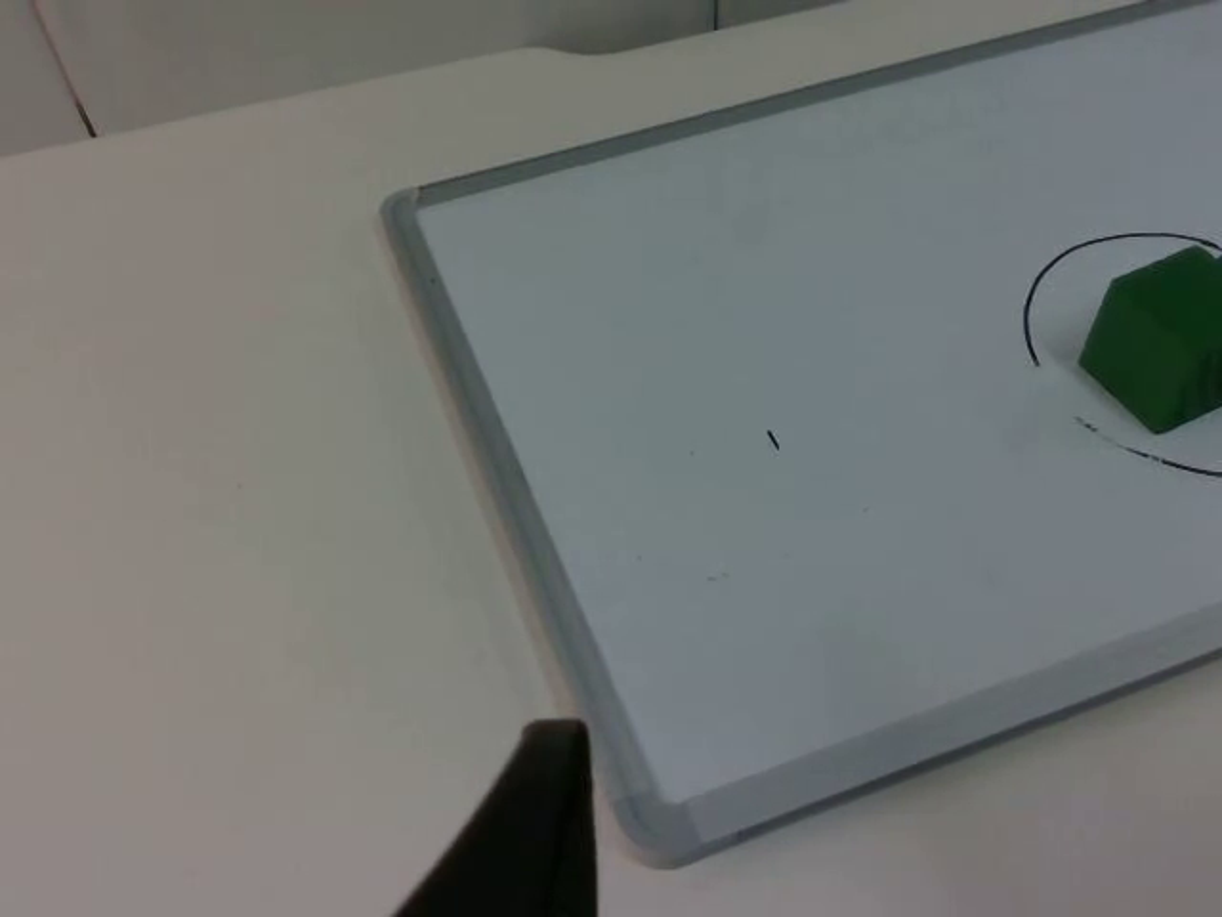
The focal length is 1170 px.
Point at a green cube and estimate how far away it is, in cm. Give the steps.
Position in the image: (1152, 352)
Edge pixels: (1150, 266), (1150, 428)
Size in pixels = 428 − 266 = 162 px
Actual size ≈ 6.8 cm
Depth = focal length × actual size ÷ size in pixels = 1170 × 6.8 ÷ 162 = 49.1 cm
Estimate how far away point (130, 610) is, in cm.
46.4
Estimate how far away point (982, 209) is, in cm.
60.2
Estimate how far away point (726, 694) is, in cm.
42.7
